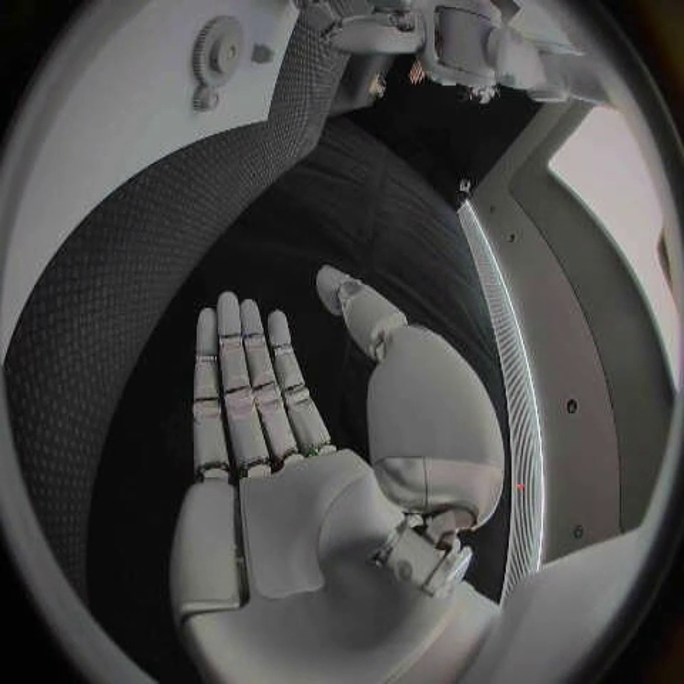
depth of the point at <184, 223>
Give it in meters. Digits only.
0.179
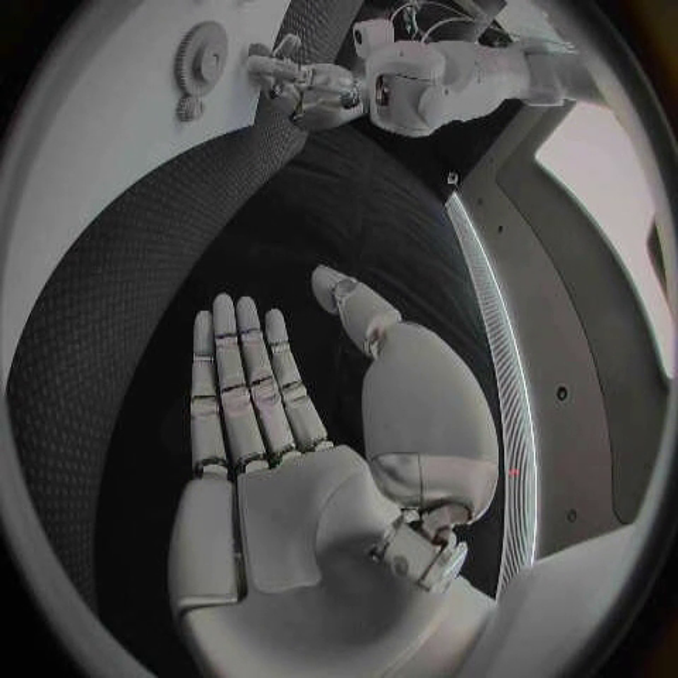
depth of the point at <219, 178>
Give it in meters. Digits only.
0.219
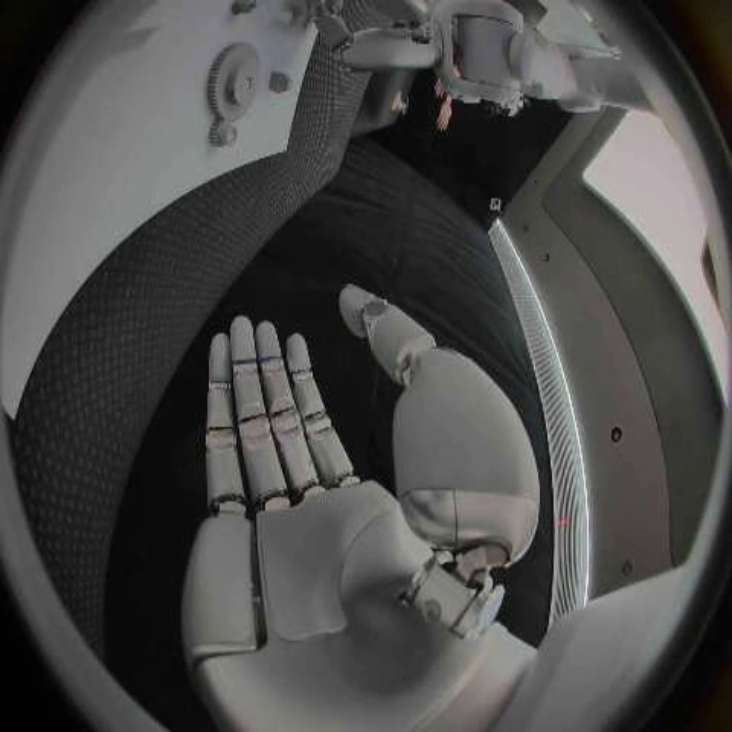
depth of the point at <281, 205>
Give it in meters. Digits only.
0.337
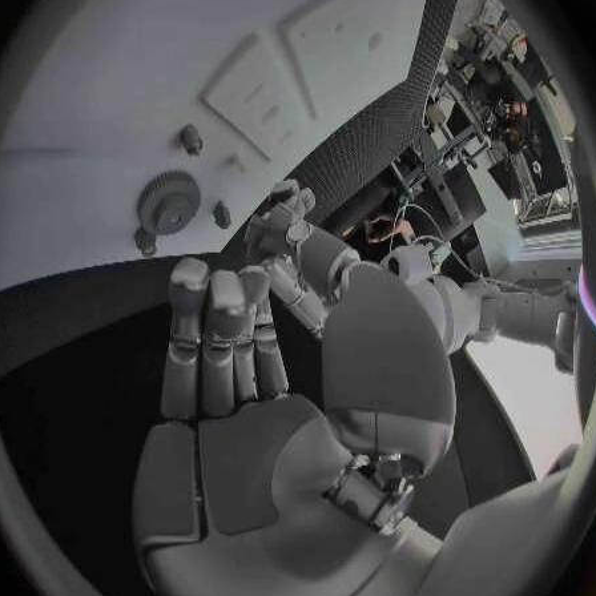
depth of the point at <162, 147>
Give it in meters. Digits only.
0.089
